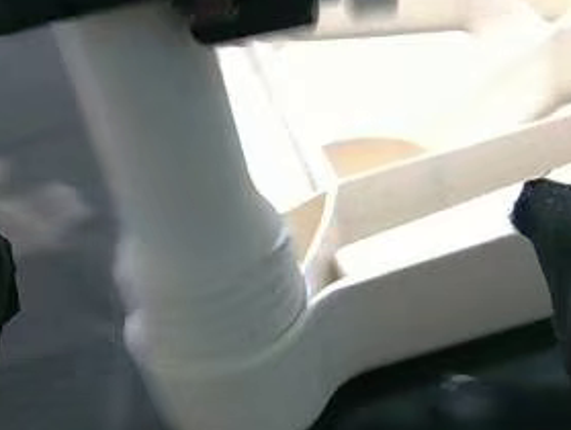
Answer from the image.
Q1. Pick the nearer of the point at [305, 377] and the point at [555, 64]. Reply in plain English.
A1. The point at [305, 377], I think.

Q2. Say the depth of the point at [318, 240]. (Unit: inches) Reply in plain English.
A2. Approximately 10.9 inches.

Q3. Please determine whether the point at [406, 265] is closer to the camera than the point at [174, 183]. Reply YES or NO.
A3. NO

Q4. How much distance separates the camera from the point at [144, 295] (inches)? Reply in plain English.
A4. 9.2 inches or so.

Q5. What's the range from the camera to the point at [514, 365] (inches)? Reply in plain English.
A5. The camera is 10.2 inches from the point at [514, 365].

Q6. Estimate how far the point at [144, 295] lies from the point at [318, 240] in the physical scene. (Unit: inches) Reply in plain English.
A6. Somewhere around 2.7 inches.

